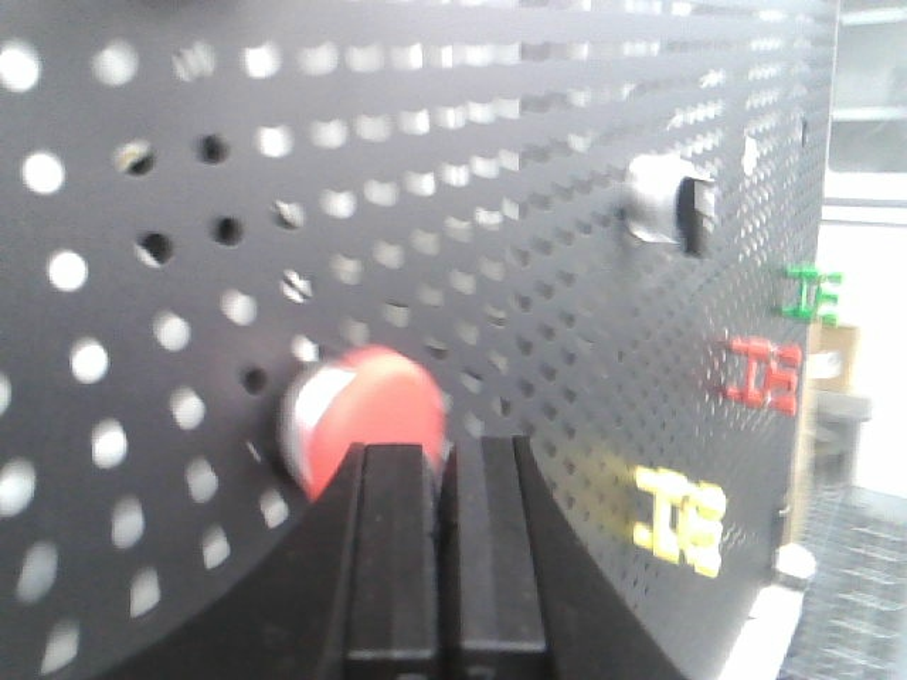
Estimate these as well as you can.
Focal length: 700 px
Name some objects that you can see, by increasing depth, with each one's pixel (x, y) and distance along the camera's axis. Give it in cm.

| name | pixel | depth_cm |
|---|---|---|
| black perforated panel | [201, 203] | 14.0 |
| red plastic part | [390, 398] | 16.3 |
| yellow plastic part | [686, 516] | 33.0 |
| green plastic part | [815, 301] | 59.5 |

